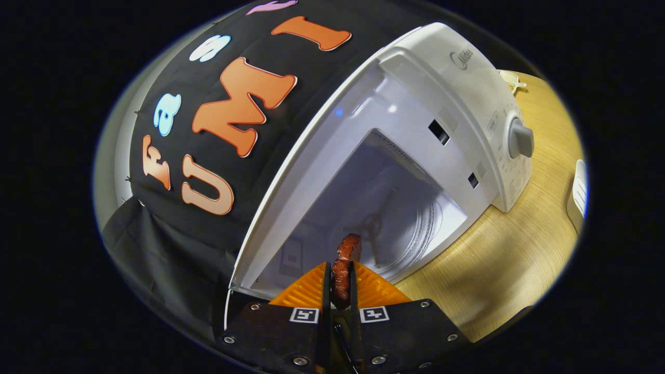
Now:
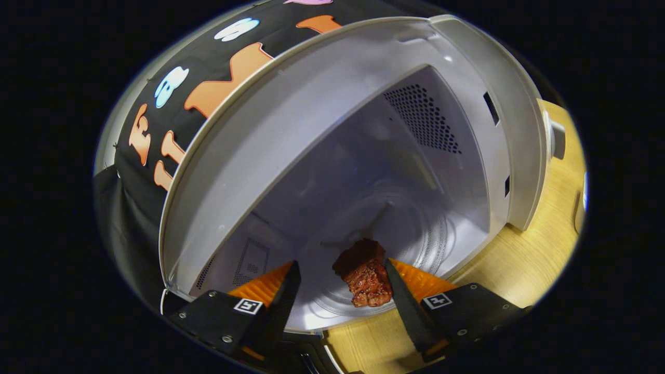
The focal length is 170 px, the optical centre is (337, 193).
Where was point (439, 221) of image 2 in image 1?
[430, 204]
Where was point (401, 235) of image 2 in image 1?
[402, 217]
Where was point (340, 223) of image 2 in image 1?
[357, 211]
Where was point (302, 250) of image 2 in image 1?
[330, 235]
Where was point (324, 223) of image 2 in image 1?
[345, 211]
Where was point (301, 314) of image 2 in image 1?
hidden
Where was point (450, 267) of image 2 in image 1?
[438, 243]
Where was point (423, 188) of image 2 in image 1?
[416, 178]
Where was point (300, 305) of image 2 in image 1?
hidden
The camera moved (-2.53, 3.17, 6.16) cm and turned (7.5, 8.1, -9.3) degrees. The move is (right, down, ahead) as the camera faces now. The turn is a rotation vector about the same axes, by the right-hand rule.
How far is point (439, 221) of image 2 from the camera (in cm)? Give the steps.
Same point in image 1: (430, 204)
Lens distortion: too large to triangulate
Depth by eye ≈ 17.5 cm
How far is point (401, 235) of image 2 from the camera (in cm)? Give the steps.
Same point in image 1: (402, 217)
Lens distortion: too large to triangulate
Depth by eye ≈ 20.1 cm
